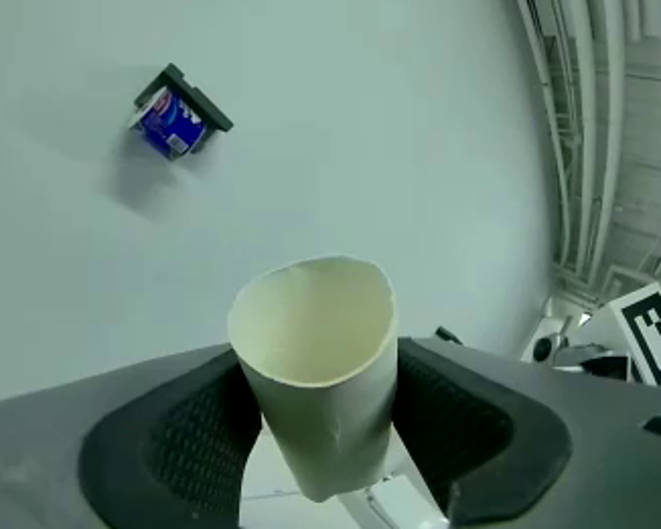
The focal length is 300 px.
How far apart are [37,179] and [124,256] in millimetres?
249

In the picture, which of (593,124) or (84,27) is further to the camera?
(593,124)

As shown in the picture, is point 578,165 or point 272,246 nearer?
point 272,246

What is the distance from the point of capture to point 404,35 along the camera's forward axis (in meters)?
0.788

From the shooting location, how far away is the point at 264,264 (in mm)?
855

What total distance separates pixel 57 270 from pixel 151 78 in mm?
463

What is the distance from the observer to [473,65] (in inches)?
41.48

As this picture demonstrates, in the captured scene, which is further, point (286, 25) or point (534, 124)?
point (534, 124)

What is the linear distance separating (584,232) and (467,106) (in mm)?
2322

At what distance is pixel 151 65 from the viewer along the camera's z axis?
470mm

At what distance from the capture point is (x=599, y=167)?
1.803 m

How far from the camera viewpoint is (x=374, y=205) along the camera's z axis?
101.7cm

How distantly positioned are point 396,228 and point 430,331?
0.839 metres

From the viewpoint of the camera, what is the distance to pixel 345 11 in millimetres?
644

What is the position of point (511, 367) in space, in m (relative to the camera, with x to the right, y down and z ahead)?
(0.043, 0.026, 0.069)

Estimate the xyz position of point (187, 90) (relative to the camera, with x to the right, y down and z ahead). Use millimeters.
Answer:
(-267, -312, 467)

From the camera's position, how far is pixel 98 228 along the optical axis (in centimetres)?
55.5
